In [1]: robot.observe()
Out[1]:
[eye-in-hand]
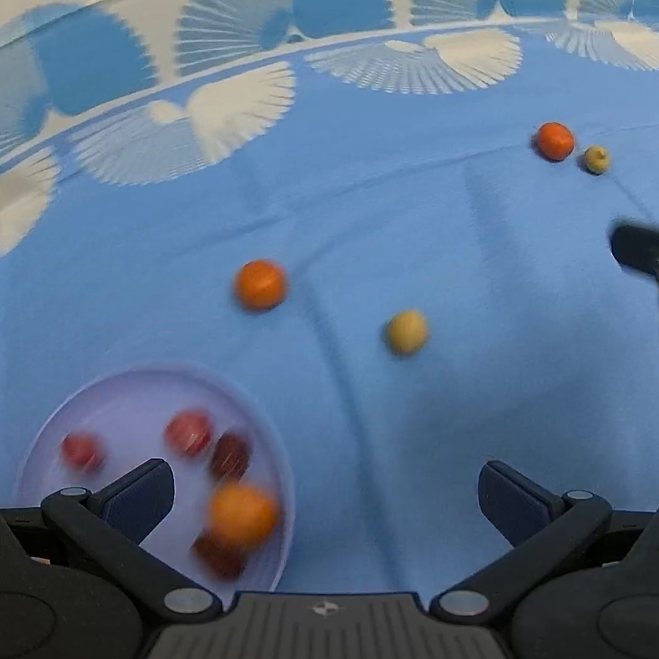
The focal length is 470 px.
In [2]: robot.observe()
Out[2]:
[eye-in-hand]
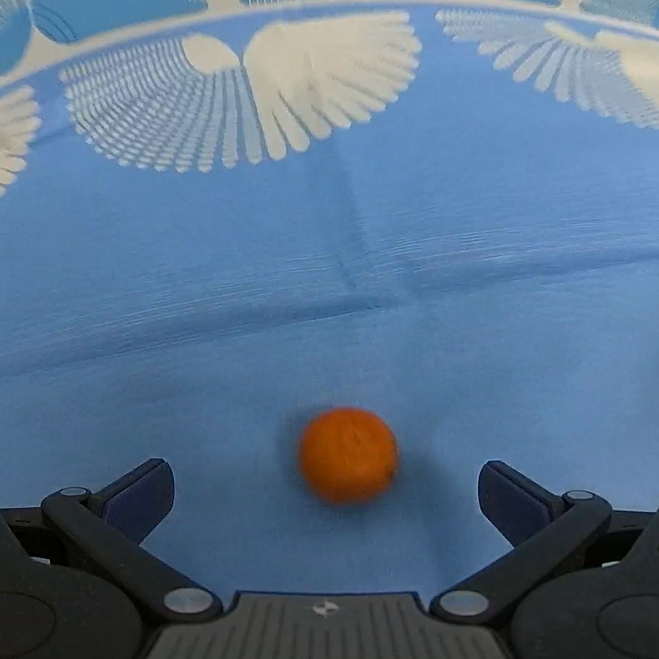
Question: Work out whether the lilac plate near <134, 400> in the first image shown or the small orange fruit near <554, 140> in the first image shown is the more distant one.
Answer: small orange fruit

